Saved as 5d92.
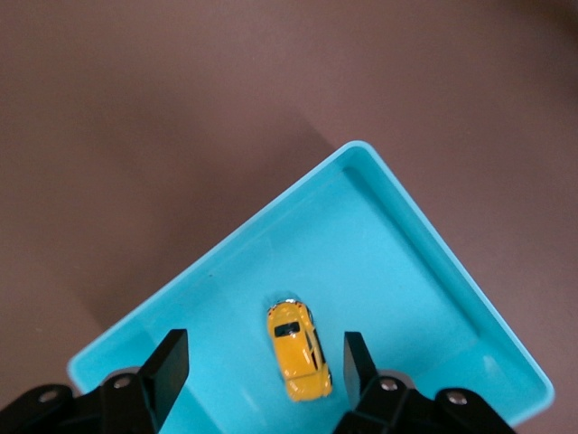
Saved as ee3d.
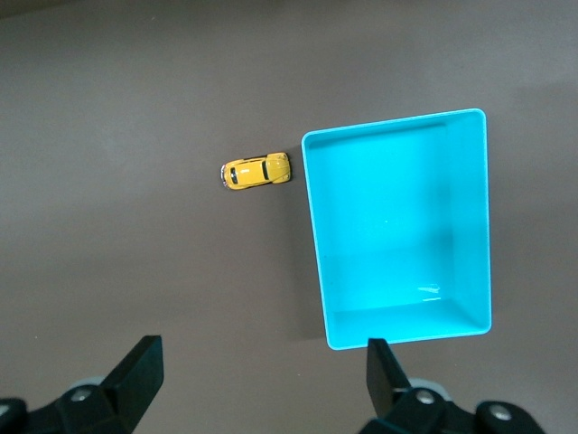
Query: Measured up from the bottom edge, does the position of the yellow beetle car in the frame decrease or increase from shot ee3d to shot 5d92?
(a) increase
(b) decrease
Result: b
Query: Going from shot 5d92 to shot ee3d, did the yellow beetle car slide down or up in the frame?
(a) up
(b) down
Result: a
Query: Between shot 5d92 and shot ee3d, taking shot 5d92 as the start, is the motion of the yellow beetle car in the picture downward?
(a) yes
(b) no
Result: b
